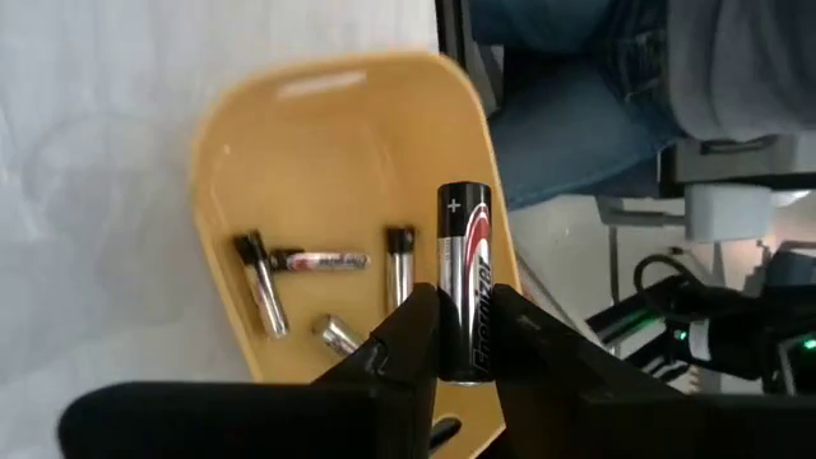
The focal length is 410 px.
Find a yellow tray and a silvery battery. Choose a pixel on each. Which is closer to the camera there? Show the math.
Yellow tray: pixel (335, 140), depth ≈ 18.9 cm
Silvery battery: pixel (466, 267), depth ≈ 9.2 cm
Compare the depths: 9.2 < 18.9
Closer to the camera: silvery battery
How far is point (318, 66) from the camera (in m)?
0.126
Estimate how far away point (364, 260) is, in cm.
19.9
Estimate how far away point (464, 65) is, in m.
0.239
